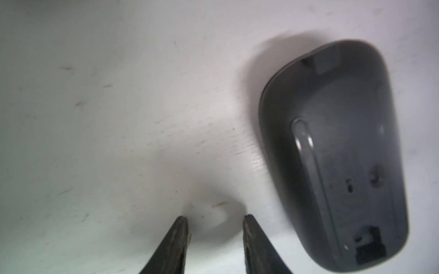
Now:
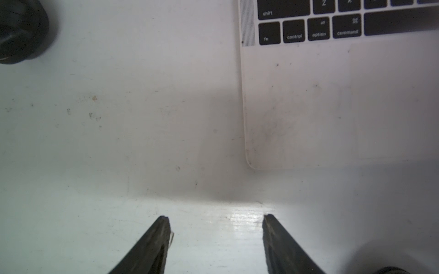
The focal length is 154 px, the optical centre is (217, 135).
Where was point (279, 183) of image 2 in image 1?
[76, 15]
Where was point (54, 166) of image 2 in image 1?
out of view
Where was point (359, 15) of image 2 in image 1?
out of view
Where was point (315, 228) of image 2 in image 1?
[169, 77]
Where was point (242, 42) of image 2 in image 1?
out of view
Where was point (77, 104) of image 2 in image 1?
out of view
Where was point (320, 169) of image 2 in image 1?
out of view
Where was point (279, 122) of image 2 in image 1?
out of view
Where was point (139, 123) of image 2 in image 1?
out of view
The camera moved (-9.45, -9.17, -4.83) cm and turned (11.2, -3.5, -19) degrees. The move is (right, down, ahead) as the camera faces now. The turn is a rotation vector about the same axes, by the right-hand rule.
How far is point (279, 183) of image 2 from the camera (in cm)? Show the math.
Same point in image 1: (76, 15)
Lens distortion: small, but non-square pixels can throw off triangulation
Depth ≈ 13.1 cm
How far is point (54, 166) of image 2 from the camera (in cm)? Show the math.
Same point in image 1: out of view, so can't triangulate
Depth ≈ 14.4 cm
